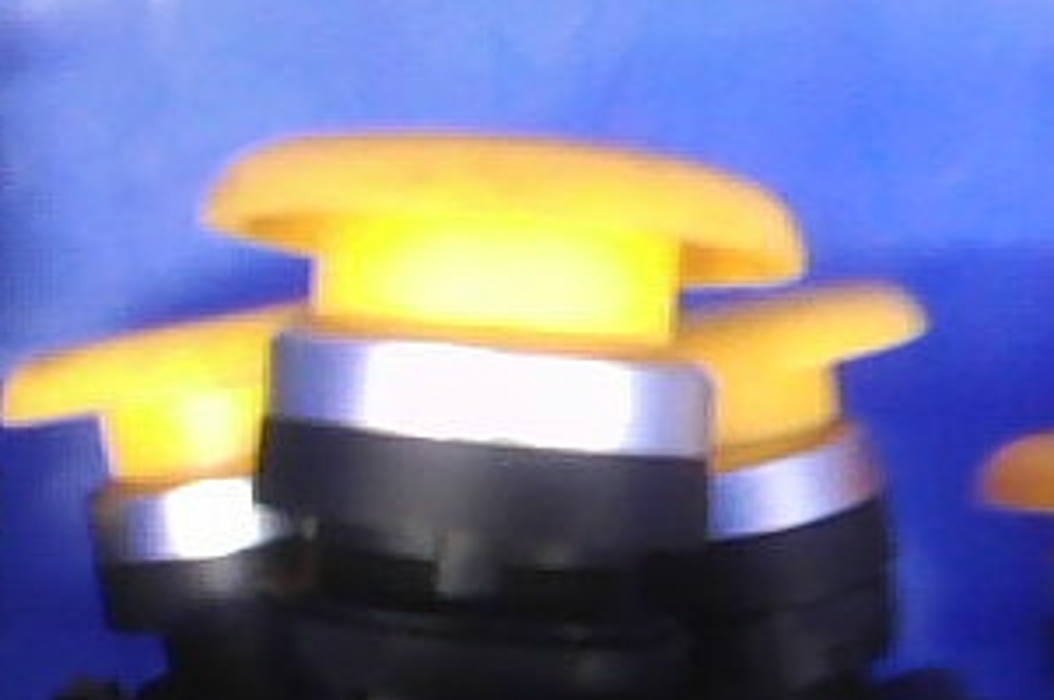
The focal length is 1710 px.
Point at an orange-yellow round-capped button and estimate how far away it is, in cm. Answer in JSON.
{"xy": [442, 236], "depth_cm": 10.7}
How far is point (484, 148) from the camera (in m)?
0.11
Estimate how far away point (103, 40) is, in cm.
16.2
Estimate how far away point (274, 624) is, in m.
0.11
